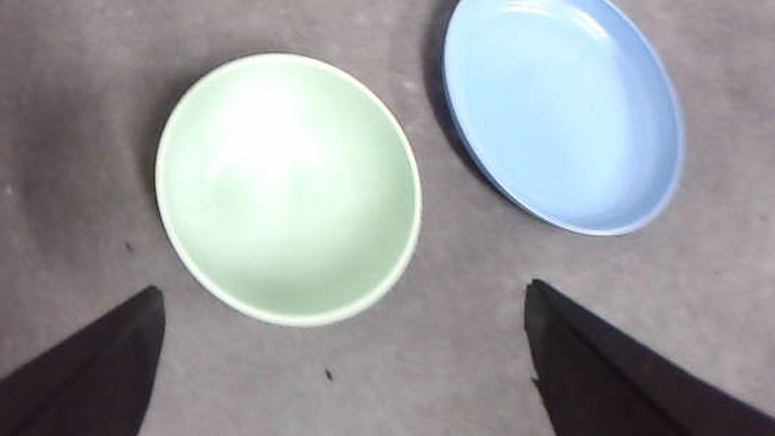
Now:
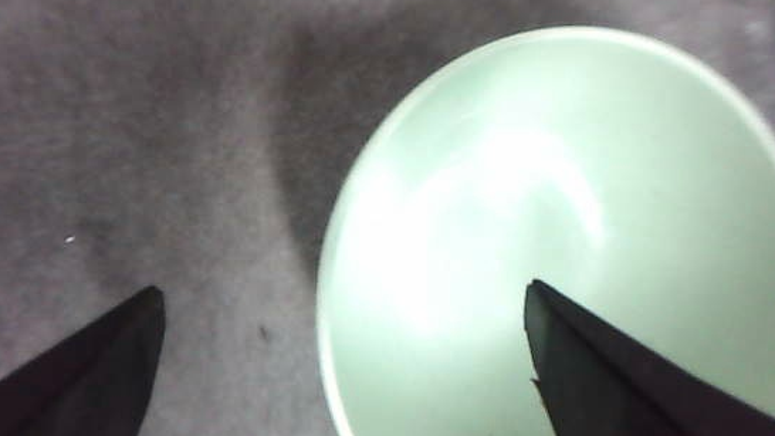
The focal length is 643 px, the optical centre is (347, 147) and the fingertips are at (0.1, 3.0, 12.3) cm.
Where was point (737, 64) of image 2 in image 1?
[401, 103]
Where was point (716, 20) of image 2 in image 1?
[386, 81]
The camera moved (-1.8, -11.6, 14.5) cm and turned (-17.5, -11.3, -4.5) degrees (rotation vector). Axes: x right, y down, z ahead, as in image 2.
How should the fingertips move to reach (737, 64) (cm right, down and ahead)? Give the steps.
In image 1: (401, 103)
Lens distortion: small
Corrected for the turn = (401, 103) rotated by (17.5, 11.3, 4.5) degrees = (554, -101)
Shift in x = 554 - 737 = -183 px
Pixels from centre = 554 - 347 = 207 px
Depth = (focal length * move right - pixels from centre * move ahead) / shift = (643 * (-1.8) - 207 * 14.5) / (-183) = (-1157.4 - 3001.5) / (-183) = -4158.9 / (-183) = 22.7 cm
Right of the camera = (x - centre x) * depth / focal length = (737 - 347) * 22.7 / 643 = 13.8 cm
Down from the camera = (y - centre y) * depth / focal length = (64 - 147) * 22.7 / 643 = -2.9 cm
Offset = (right, down, depth) - fingertips = (13.8, -2.9, 22.7) - (0.1, 3.0, 12.3) = (13.7, -5.9, 10.4) cm
Between the fingers? no
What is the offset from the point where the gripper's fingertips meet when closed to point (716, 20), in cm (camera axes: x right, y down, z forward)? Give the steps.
In image 1: (386, 81)
Lens distortion: small
Corrected for the turn = (386, 81) rotated by (17.5, 11.3, 4.5) degrees = (541, -128)
Shift in x = 541 - 716 = -175 px
Pixels from centre = 541 - 347 = 194 px
Depth = (focal length * move right - pixels from centre * move ahead) / shift = (643 * (-1.8) - 194 * 14.5) / (-175) = (-1157.4 - 2813) / (-175) = -3970.4 / (-175) = 22.7 cm
Right of the camera: about 12.9 cm
Down from the camera: about -4.4 cm
Offset = (right, down, depth) - fingertips = (12.9, -4.4, 22.7) - (0.1, 3.0, 12.3) = (12.8, -7.4, 10.4) cm
Between the fingers? no
